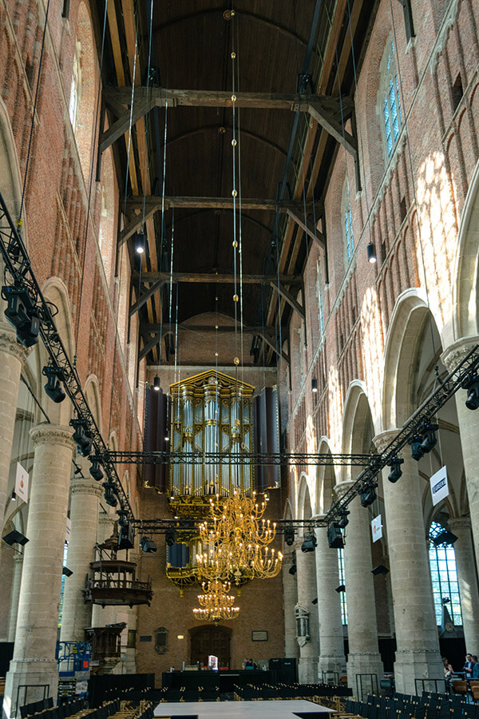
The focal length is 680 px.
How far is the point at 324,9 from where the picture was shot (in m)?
18.5

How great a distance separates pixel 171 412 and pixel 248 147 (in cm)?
1392

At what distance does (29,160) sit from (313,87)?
38.8ft

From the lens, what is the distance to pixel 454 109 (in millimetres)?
12453

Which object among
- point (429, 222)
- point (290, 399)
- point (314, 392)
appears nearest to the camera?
point (429, 222)

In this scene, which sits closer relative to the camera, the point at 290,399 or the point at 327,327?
the point at 327,327

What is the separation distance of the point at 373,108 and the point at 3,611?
25797 mm

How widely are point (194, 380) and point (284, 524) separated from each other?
8.36 m

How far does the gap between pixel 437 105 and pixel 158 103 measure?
929 centimetres

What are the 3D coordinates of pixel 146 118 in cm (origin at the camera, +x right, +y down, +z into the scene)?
(-284, -734, 2064)

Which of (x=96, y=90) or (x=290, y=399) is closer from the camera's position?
(x=96, y=90)

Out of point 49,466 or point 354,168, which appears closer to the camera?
point 49,466

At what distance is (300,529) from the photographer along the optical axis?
29.5m

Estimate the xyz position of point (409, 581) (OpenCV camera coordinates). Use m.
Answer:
(3.74, 4.88, 14.87)

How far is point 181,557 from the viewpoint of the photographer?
31.9 metres

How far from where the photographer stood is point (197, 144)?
85.5 ft

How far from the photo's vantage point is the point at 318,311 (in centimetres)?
2567

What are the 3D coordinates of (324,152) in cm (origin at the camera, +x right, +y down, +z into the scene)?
(289, -705, 2303)

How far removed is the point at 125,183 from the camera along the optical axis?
22.9 m

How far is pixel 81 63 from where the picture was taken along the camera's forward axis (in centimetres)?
1752

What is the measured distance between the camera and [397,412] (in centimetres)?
1619

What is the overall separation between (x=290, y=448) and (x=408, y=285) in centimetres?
1802

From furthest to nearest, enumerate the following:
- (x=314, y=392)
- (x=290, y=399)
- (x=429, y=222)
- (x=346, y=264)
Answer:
(x=290, y=399) → (x=314, y=392) → (x=346, y=264) → (x=429, y=222)
